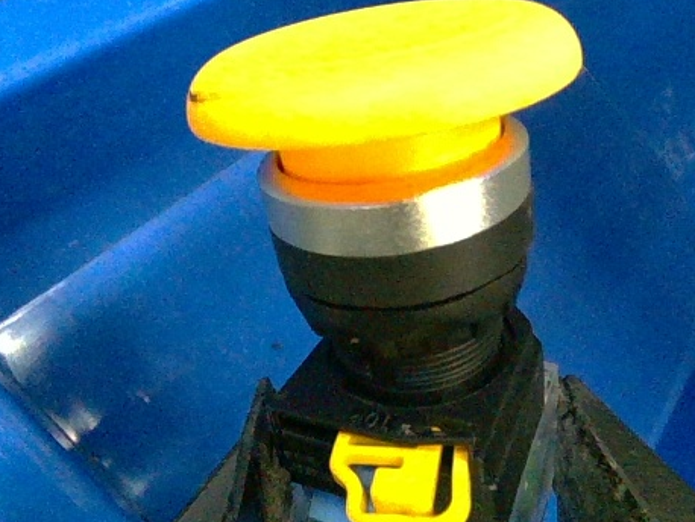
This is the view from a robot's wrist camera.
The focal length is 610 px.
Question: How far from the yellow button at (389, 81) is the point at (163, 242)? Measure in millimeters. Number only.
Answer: 249

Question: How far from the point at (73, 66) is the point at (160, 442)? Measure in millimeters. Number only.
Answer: 190

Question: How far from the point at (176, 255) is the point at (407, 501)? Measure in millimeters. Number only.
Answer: 240

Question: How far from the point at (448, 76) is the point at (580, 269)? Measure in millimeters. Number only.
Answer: 378

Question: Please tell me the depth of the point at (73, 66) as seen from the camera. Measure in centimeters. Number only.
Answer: 12.6

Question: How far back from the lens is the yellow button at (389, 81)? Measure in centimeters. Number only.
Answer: 6.1

